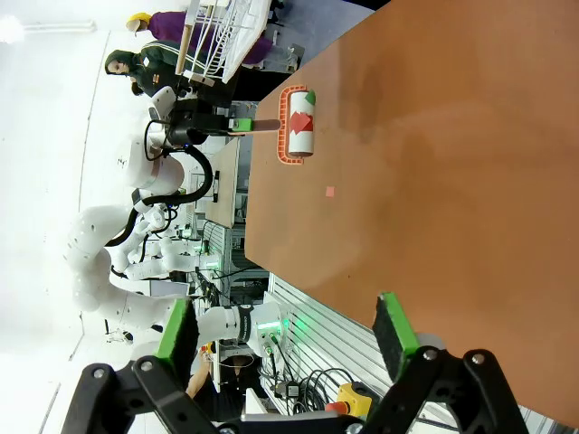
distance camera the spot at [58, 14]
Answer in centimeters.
Approx. 295.6 cm.
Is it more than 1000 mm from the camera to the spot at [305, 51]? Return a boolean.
True
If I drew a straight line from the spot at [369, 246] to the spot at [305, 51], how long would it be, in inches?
Approx. 104.2 in.
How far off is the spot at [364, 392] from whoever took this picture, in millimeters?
Approx. 646 mm.
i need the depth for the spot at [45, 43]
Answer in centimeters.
Approx. 310.5 cm.
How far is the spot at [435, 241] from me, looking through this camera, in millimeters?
Approx. 419 mm.
